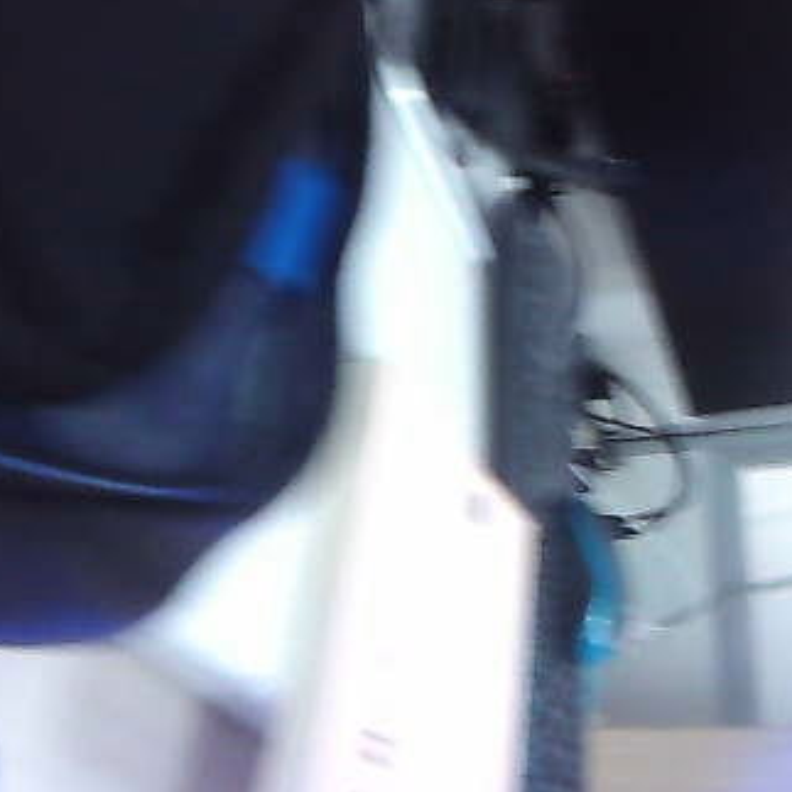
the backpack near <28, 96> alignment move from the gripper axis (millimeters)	80 to the left, 8 up
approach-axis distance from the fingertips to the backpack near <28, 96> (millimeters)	128
